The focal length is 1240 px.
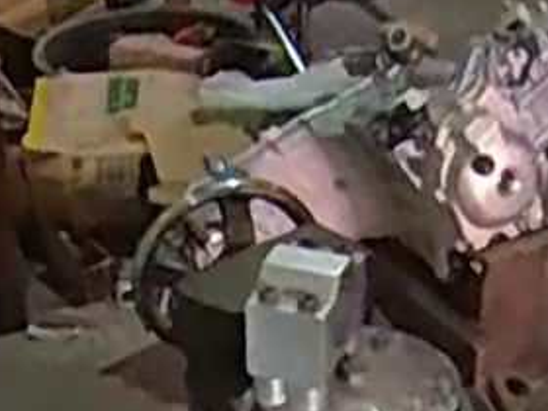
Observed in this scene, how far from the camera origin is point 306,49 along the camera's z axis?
278.9cm

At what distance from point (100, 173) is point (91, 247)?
13.1 cm

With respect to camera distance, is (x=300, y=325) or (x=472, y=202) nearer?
(x=300, y=325)

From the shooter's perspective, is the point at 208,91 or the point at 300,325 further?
the point at 208,91

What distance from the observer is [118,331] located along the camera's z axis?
199.4 cm

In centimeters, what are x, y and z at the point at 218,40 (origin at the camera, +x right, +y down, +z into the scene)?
(-11.5, -34.2, 256.6)

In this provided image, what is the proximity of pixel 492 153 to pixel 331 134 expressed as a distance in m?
0.25

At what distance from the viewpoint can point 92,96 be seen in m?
2.23

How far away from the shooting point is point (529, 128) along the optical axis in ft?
5.92

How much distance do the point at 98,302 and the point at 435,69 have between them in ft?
2.29

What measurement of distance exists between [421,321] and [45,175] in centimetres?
79.8

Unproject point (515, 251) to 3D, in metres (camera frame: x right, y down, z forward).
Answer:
(0.346, 0.066, 1.818)

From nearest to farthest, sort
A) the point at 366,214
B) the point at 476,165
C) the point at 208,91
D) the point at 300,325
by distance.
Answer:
the point at 300,325, the point at 476,165, the point at 366,214, the point at 208,91

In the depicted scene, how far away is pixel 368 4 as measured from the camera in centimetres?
270.2

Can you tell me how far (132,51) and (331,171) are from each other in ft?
2.88

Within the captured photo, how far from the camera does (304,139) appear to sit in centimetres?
187.2

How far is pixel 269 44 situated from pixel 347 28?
0.22 metres

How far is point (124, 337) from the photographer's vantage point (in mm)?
1979

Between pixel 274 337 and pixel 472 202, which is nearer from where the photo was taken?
pixel 274 337

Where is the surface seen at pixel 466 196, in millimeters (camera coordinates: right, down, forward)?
(266, -12, 1748)

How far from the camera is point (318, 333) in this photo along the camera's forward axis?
605 mm

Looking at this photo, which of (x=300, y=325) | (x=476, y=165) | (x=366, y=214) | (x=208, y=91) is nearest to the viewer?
(x=300, y=325)

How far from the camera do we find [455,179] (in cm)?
175.1
